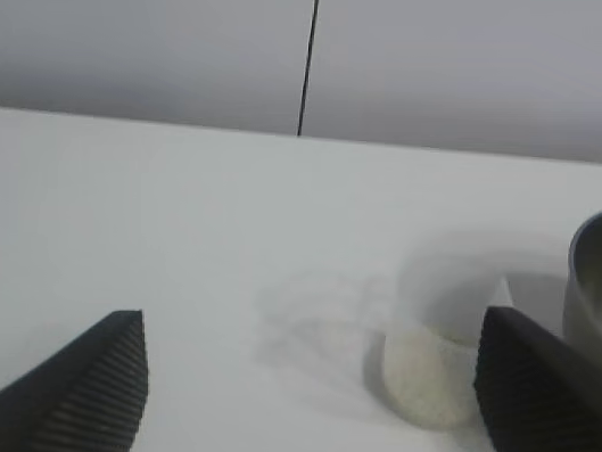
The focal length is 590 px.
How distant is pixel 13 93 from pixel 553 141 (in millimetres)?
585

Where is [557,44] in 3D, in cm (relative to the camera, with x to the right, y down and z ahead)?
(25.5, -18.0, 57.6)

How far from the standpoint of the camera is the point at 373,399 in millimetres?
348

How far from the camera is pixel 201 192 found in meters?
0.485

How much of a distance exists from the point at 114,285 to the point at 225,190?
0.133 metres

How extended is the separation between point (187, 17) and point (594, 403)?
0.560 meters

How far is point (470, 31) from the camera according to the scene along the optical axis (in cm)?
57.1

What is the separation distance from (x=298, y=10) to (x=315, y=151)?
0.139 m

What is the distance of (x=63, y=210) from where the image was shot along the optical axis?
17.65 inches

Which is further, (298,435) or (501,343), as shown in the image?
(298,435)

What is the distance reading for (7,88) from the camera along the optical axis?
62.3 cm

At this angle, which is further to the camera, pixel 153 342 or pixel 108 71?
pixel 108 71

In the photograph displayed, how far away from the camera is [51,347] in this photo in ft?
1.151

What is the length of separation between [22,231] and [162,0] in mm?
267

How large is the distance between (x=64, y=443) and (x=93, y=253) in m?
0.347

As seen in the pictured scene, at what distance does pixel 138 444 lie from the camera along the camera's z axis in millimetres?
311

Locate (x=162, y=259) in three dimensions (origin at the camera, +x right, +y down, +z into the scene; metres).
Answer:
(-0.098, 0.023, 0.419)

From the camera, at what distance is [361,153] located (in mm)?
562

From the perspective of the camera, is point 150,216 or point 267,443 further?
point 150,216

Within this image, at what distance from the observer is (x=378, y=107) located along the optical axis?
0.626 metres

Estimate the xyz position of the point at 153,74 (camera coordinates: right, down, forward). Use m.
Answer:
(-0.152, -0.156, 0.609)

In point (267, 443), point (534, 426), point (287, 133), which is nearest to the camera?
point (534, 426)

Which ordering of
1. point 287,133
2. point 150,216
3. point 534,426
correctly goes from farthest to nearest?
point 287,133, point 150,216, point 534,426
